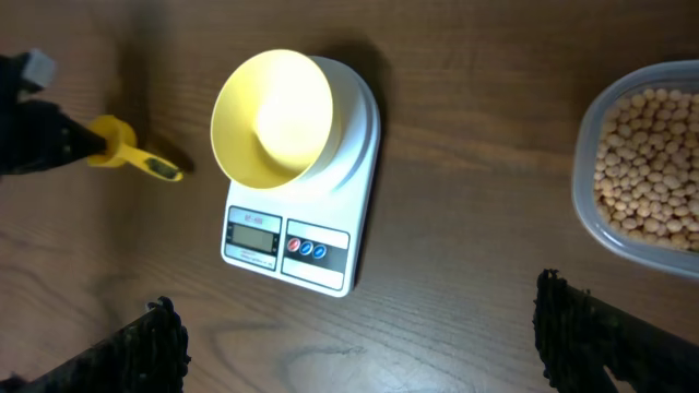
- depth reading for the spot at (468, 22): 0.322 metres
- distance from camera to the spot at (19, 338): 0.523 metres
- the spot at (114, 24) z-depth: 0.522 metres
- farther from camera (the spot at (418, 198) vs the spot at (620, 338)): The spot at (418, 198)
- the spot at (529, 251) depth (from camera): 0.282 metres
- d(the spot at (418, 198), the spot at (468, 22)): 0.167 metres
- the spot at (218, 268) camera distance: 0.397 metres
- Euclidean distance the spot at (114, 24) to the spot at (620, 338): 0.666 metres
